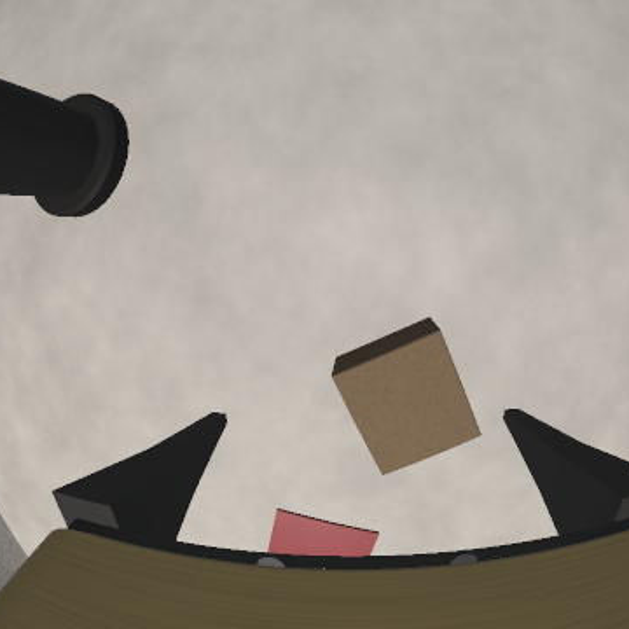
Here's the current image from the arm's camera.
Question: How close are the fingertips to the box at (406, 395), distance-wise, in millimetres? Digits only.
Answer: 73

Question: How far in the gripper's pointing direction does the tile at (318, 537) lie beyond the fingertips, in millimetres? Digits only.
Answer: 99

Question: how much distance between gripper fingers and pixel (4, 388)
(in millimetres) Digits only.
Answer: 361

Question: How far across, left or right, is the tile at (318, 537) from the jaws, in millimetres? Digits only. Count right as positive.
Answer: -36

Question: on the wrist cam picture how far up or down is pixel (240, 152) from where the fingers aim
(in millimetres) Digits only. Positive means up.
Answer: +120

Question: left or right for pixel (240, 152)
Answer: left

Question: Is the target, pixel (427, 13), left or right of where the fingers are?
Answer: right

